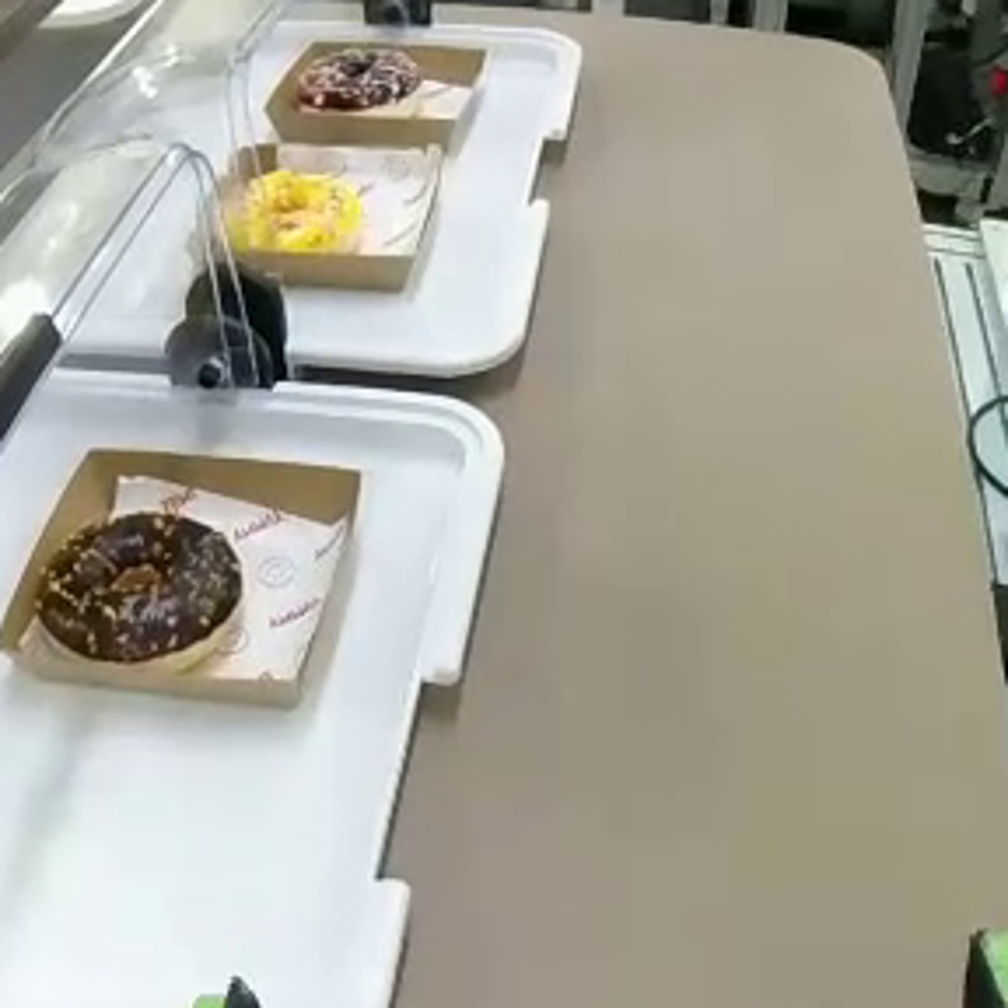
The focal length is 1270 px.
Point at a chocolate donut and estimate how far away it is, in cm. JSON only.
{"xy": [145, 589], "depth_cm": 54.9}
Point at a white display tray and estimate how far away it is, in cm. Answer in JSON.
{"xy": [5, 869], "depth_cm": 48.8}
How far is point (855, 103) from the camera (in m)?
0.945
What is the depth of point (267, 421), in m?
0.639
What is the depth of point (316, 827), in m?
0.503
